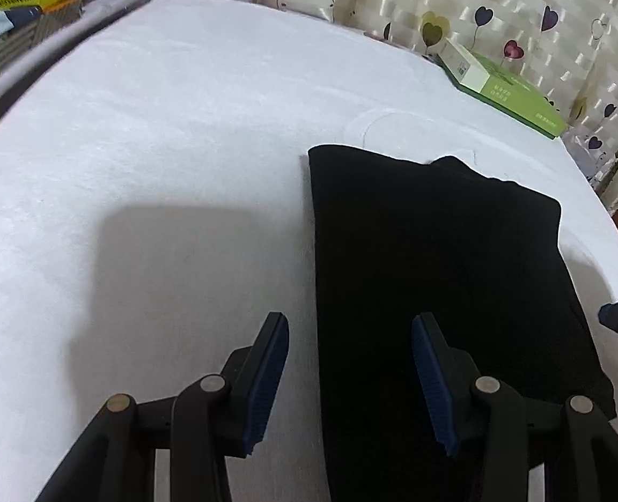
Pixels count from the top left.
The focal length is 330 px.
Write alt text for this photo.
Robot grippers reach toward an item laid out on a table, with a heart-patterned curtain behind.
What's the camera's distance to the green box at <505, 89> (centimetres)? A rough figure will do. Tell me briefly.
The green box at <505, 89> sits about 40 cm away.
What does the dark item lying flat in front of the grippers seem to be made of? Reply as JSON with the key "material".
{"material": "fabric"}
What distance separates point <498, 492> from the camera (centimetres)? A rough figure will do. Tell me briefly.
It's 4 cm away.
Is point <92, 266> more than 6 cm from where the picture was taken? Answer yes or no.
Yes
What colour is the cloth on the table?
Black
